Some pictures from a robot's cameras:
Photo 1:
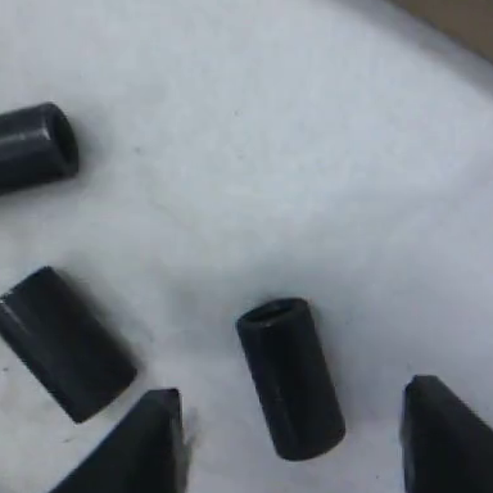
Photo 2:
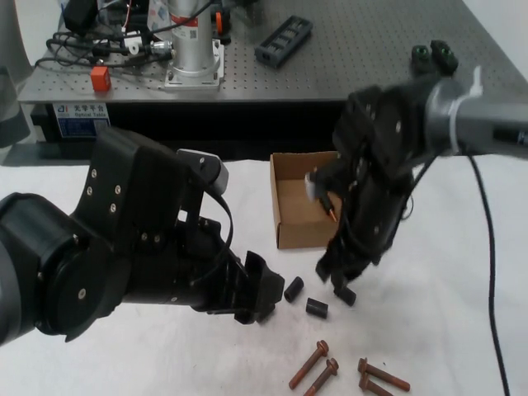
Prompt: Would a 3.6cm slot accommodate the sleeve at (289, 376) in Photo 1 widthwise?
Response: Yes

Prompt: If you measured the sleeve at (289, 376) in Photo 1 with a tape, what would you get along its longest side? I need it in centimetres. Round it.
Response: 4cm

